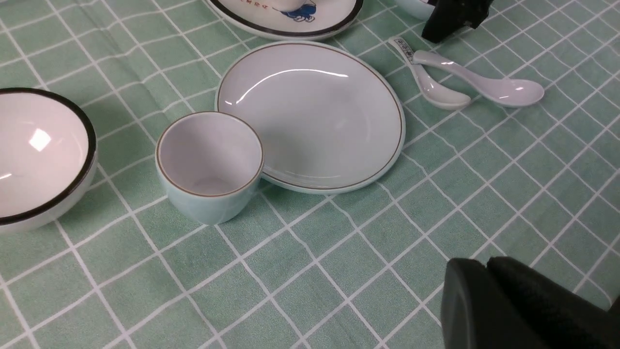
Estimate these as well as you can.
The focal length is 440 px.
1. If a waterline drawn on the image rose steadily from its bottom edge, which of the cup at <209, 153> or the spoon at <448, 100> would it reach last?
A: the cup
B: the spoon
B
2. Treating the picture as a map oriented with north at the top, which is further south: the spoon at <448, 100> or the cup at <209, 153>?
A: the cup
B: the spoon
A
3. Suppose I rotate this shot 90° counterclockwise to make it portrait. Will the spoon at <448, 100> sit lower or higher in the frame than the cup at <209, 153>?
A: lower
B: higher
B
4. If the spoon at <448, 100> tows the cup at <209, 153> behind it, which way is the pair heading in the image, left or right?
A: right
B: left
A
